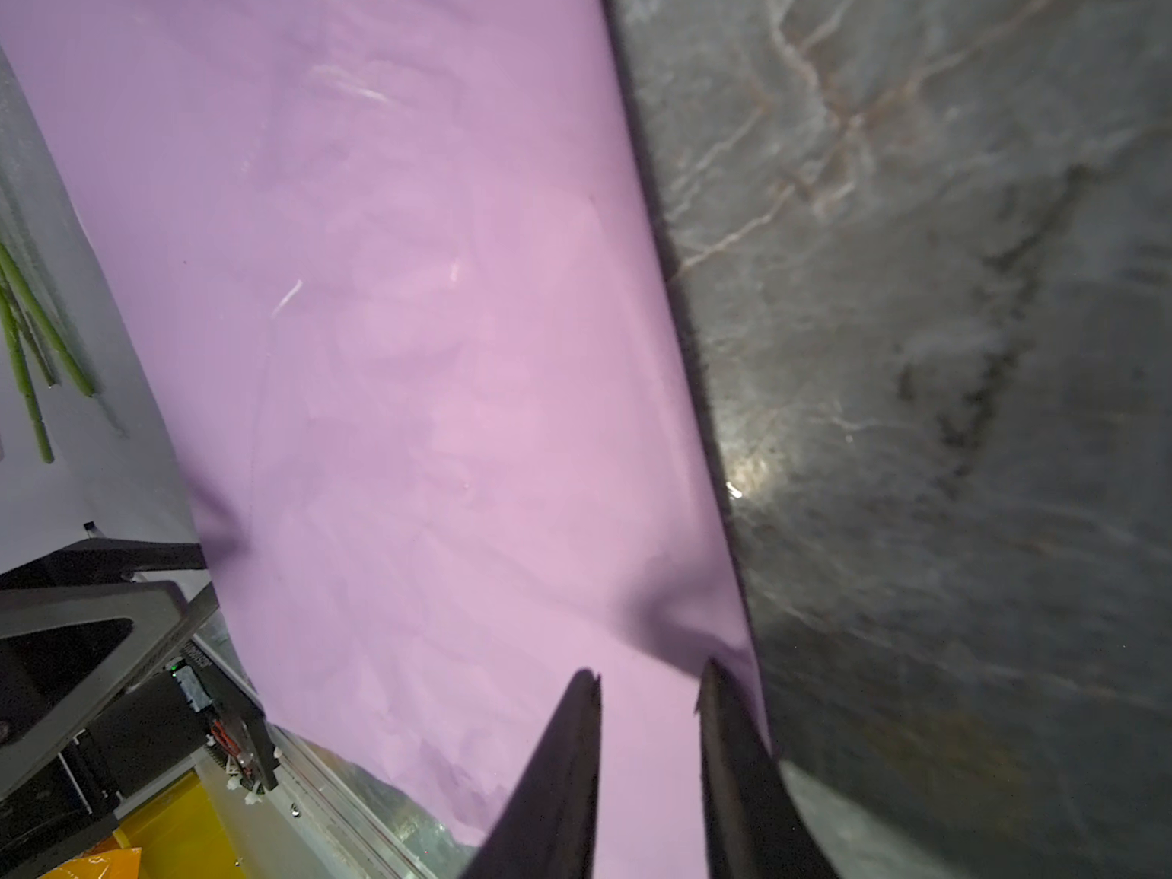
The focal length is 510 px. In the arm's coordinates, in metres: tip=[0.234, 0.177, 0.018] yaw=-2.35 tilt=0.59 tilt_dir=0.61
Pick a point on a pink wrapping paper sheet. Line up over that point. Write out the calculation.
Pink wrapping paper sheet: at (339, 148)
Spot straight below the gripper: (664, 668)
Error right in the image ≈ -0.066 m
Error up in the image ≈ 0.088 m
Image right, in the arm's axes = (cos(yaw), sin(yaw)) = (cos(-2.35), sin(-2.35)) = (-0.703, -0.711)
Image up, in the arm's axes = (-sin(yaw), cos(yaw)) = (0.711, -0.703)
Move = error right · image right + error up · image up = -0.066 · (-0.703, -0.711) + 0.088 · (0.711, -0.703) = (0.109, -0.015) m
Target = tip + move = (0.234, 0.177) + (0.109, -0.015) = (0.343, 0.162) m
Distance to move = √(0.109² + (-0.015)²) = 0.110 m
Lined up already (within 0.02 m)? 0.110 ≥ 0.02, so no
